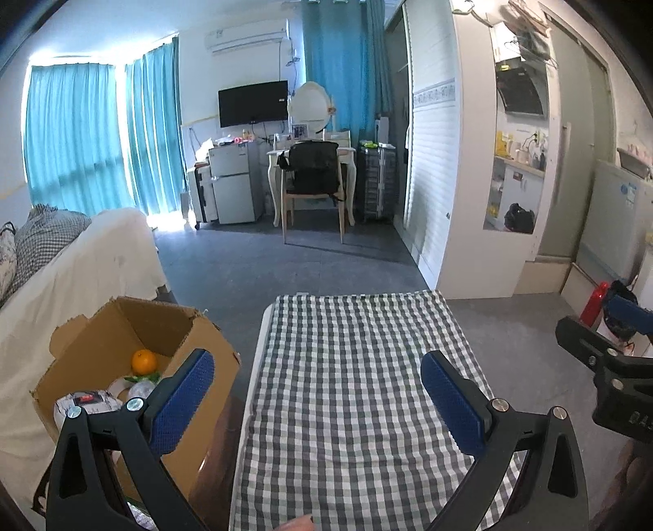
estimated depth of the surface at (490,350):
0.954 m
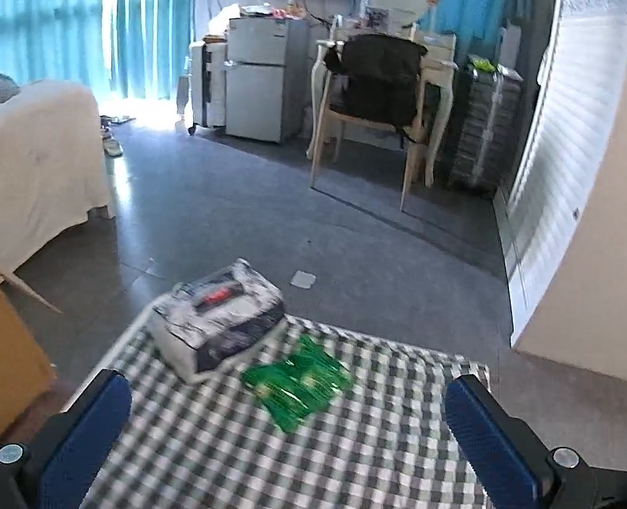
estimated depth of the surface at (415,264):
1.402 m
